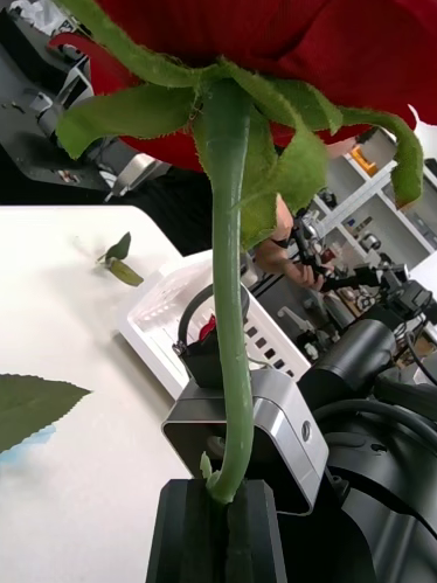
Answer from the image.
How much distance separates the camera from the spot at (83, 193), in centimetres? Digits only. 231
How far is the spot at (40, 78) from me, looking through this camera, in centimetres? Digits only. 316
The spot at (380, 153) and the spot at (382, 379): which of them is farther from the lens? spot at (380, 153)
